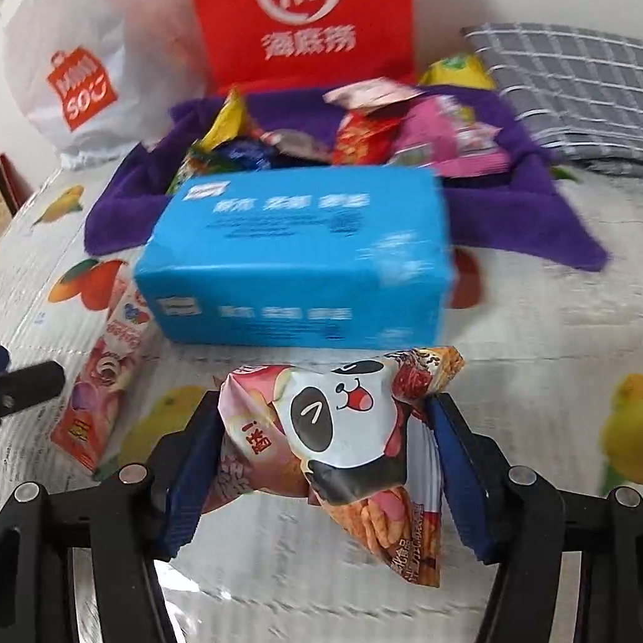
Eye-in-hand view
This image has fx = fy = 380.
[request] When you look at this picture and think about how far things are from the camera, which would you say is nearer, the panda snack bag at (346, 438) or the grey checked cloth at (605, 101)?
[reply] The panda snack bag
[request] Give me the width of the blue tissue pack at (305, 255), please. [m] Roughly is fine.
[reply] 0.10 m
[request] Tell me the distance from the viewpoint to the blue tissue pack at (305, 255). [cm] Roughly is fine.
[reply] 16 cm
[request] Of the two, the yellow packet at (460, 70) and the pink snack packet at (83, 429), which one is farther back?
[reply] The yellow packet
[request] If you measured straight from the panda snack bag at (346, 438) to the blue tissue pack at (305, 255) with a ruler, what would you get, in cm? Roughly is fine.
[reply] 9 cm
